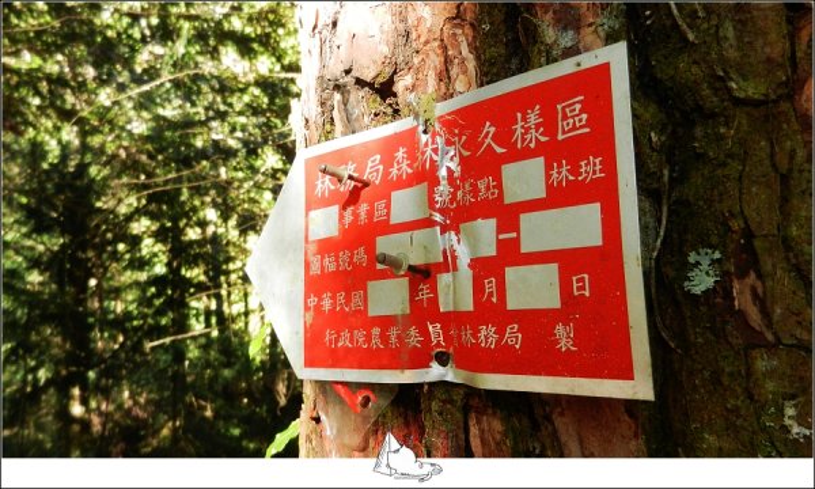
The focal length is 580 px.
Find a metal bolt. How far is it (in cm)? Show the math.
Location: (401, 264)
Edge pixels: (376, 256), (429, 275)
Size in the image = sqrt((429 - 376)**2 + (275 - 256)**2) = 56 px
Actual size ~ 3.8 cm
Depth = focal length * actual size / size in the image = 580 * 3.8 / 56 = 39.4 cm
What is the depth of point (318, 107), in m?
0.497
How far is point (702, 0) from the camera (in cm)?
37.2
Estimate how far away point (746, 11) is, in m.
0.362
